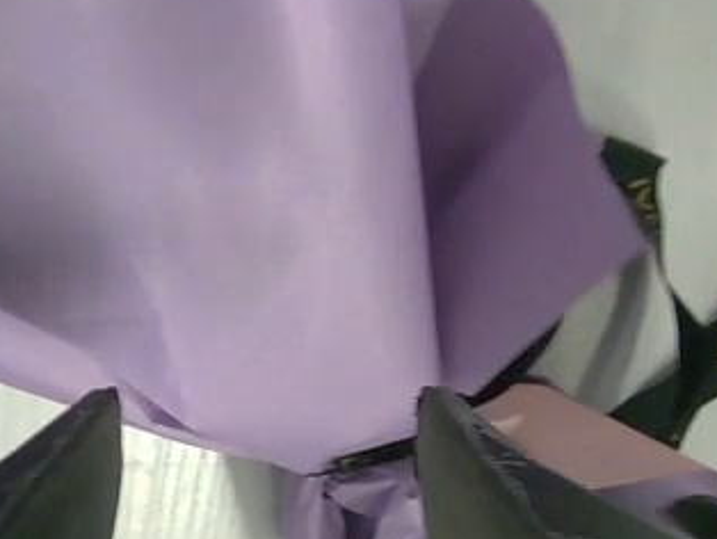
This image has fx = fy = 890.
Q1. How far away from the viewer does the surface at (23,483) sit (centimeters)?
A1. 9.7 cm

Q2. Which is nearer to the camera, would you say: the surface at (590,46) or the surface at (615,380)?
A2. the surface at (590,46)

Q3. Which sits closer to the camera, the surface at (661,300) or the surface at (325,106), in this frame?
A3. the surface at (325,106)

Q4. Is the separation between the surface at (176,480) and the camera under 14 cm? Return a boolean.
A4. false

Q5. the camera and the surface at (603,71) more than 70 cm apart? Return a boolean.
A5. false

